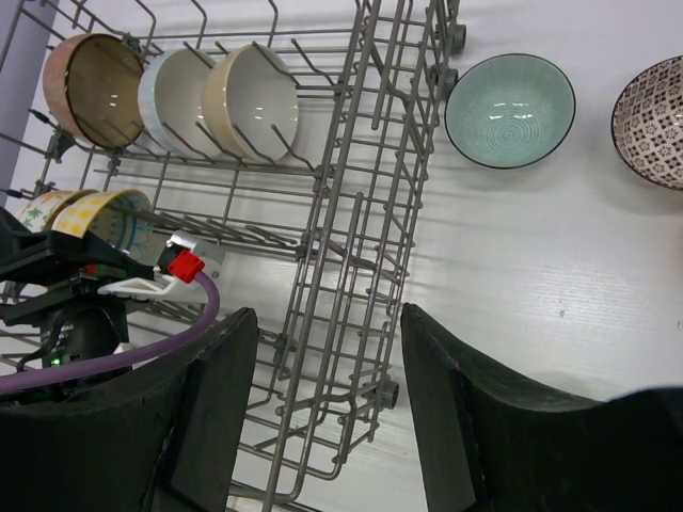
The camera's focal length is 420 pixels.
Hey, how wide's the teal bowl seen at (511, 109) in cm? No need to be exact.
Probably around 11 centimetres.
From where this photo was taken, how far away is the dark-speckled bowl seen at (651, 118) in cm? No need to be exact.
Roughly 38 centimetres from the viewpoint.
